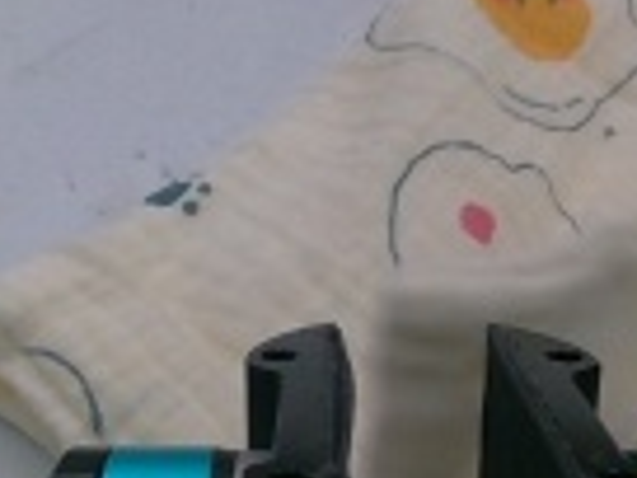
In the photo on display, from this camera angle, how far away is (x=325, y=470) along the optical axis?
0.08 meters

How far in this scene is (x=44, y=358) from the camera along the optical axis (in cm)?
17.6

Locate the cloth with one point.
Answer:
(629, 105)

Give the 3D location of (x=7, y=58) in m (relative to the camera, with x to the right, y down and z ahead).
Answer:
(-0.079, -0.045, 0.264)

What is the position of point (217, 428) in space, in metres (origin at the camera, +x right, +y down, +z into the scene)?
(-0.017, 0.032, 0.167)

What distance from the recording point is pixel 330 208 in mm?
206

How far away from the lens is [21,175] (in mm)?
228

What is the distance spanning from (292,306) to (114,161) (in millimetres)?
67

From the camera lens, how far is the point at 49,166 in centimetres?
23.1

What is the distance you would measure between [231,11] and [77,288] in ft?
0.38

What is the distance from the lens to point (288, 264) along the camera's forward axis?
19.5cm

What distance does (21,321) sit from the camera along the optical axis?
0.587 ft

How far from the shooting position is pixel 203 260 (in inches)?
7.73
